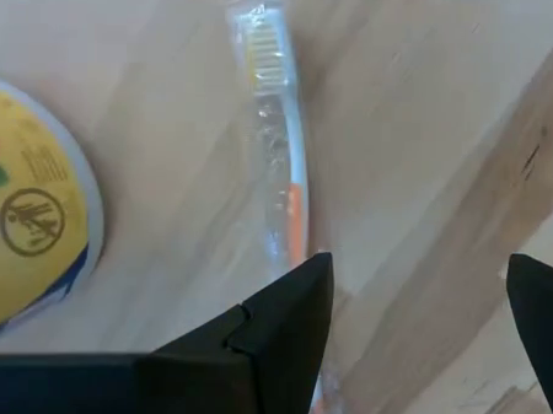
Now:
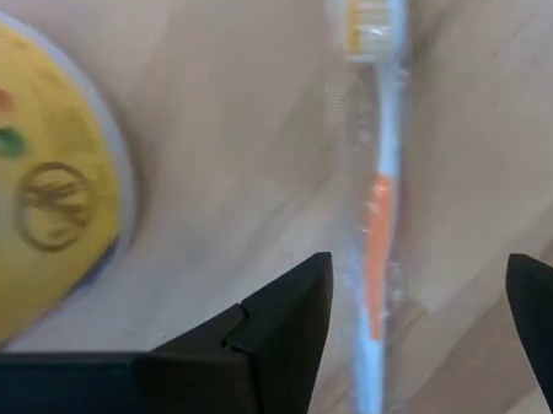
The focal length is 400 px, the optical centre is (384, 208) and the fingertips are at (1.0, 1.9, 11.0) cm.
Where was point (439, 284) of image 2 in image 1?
[358, 272]
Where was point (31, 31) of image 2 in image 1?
[16, 91]
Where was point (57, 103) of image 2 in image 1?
[34, 144]
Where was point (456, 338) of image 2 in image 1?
[379, 318]
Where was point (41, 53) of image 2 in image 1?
[22, 108]
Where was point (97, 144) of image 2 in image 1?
[68, 174]
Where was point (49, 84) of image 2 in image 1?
[29, 130]
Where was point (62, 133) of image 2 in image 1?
[38, 166]
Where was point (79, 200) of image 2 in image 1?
[52, 217]
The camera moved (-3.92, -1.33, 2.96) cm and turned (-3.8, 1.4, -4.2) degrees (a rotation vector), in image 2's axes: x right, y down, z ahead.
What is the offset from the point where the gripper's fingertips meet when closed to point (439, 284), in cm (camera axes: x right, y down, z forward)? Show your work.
Same point in image 1: (358, 272)
Lens distortion: small
Without the rotation = (358, 272) rotated by (3.8, -1.4, 4.2) degrees = (345, 243)
Parallax in x = 345 - 439 = -94 px
Pixels from centre = 345 - 384 = -39 px
Depth = (focal length · move right - pixels from centre · move ahead) / parallax = (400 · (-3.92) - (-39) · 2.96) / (-94) = (-1568 - (-115.44)) / (-94) = -1452.56 / (-94) = 15.5 cm
Right of the camera = (x - centre x) · depth / focal length = (439 - 384) · 15.5 / 400 = 2.1 cm
Down from the camera = (y - centre y) · depth / focal length = (284 - 208) · 15.5 / 400 = 2.9 cm
From the fingertips = (right, down, depth) - fingertips = (2.1, 2.9, 15.5) - (1.0, 1.9, 11.0) = (1.1, 1.0, 4.5) cm
Would closing now pinch that exact spot? no
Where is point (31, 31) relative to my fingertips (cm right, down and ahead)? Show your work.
Same point in image 1: (16, 91)
Lens distortion: small, but the shift is too small to rely on once the turn is undone
Depth ≈ 12.3 cm
Right of the camera ≈ -11.0 cm
Down from the camera ≈ -5.5 cm
From the fingertips = (right, down, depth) - fingertips = (-11.0, -5.5, 12.3) - (1.0, 1.9, 11.0) = (-12.0, -7.4, 1.3) cm
Would closing now pinch that exact spot? no
